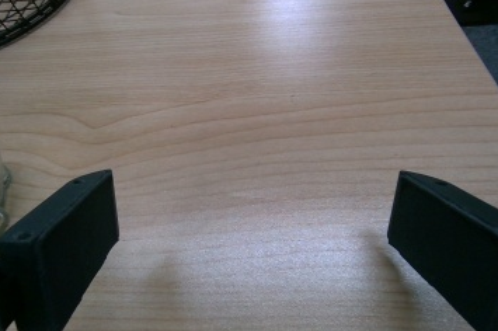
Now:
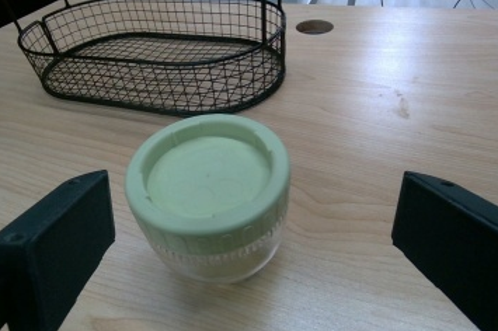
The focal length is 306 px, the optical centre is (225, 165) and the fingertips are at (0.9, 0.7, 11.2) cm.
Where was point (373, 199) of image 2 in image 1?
[162, 104]
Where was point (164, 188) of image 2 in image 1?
out of view
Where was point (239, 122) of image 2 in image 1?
out of view
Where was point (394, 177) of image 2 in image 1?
[192, 70]
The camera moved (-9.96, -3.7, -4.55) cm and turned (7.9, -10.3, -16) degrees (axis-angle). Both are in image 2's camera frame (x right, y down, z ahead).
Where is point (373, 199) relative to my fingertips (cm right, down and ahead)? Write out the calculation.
Match in image 1: (162, 104)
Lens distortion: small
Without the rotation = (162, 104) rotated by (-7.9, 10.3, 16) degrees = (231, 140)
Shift in x = 231 − 373 = -142 px
Pixels from centre = 231 − 225 = 6 px
Depth = (focal length × move right − pixels from centre × move ahead) ÷ shift = (306 × (-9.96) − 6 × (-4.55)) ÷ (-142) = (-3047.76 − (-27.3)) ÷ (-142) = -3020.46 ÷ (-142) = 21.3 cm
Right of the camera = (x − centre x) × depth ÷ focal length = (373 − 225) × 21.3 ÷ 306 = 10.3 cm
Down from the camera = (y − centre y) × depth ÷ focal length = (199 − 165) × 21.3 ÷ 306 = 2.4 cm
Offset = (right, down, depth) − fingertips = (10.3, 2.4, 21.3) − (0.9, 0.7, 11.2) = (9.4, 1.7, 10.1) cm
Between the fingers? no
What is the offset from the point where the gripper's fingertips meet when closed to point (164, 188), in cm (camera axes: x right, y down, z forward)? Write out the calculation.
Match in image 1: out of view, so can't triangulate
Estimated depth ≈ 15.0 cm
Right of the camera = (x − centre x) × depth ÷ focal length = (164 − 225) × 15.0 ÷ 306 = -3.0 cm
Down from the camera = (y − centre y) × depth ÷ focal length = (188 − 165) × 15.0 ÷ 306 = 1.1 cm
Offset = (right, down, depth) − fingertips = (-3.0, 1.1, 15.0) − (0.9, 0.7, 11.2) = (-3.9, 0.4, 3.8) cm
Between the fingers? no
